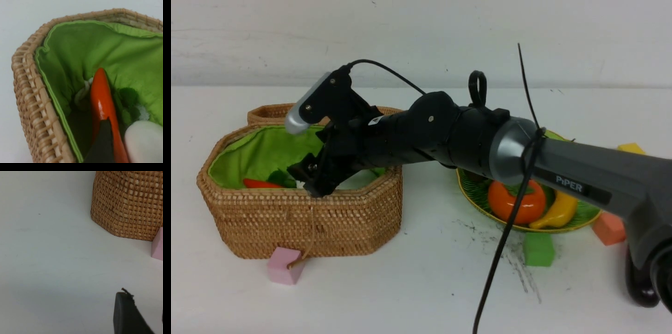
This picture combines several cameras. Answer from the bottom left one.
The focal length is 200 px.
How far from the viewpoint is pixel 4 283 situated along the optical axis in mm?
237

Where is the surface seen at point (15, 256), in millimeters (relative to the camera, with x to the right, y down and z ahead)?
(-89, 6, 269)

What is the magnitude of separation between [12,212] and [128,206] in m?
0.188

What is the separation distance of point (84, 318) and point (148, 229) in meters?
0.173

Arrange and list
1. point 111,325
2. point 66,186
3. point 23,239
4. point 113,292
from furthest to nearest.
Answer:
point 66,186 → point 23,239 → point 113,292 → point 111,325

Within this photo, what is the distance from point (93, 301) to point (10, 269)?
11.1 centimetres

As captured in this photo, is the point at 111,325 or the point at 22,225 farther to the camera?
the point at 22,225

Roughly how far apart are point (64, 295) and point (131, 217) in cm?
15.2

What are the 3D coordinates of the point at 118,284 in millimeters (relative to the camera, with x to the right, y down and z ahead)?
(47, 41, 265)

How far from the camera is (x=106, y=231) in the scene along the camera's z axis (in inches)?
13.44

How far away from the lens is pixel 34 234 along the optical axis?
308 mm

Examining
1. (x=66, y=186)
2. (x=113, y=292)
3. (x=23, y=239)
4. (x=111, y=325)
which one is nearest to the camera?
(x=111, y=325)

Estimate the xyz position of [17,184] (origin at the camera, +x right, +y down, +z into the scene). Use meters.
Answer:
(-0.129, -0.135, 0.404)

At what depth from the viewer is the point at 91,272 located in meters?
0.272

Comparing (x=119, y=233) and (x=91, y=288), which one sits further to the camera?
(x=119, y=233)

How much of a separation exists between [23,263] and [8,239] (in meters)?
0.052

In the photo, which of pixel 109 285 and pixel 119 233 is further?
pixel 119 233

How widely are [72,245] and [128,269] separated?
0.087m

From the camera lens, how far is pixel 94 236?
327mm

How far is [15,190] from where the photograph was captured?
0.387m

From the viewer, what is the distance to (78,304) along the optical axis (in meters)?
0.234

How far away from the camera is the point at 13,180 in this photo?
417mm

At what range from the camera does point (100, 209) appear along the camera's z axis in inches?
12.93
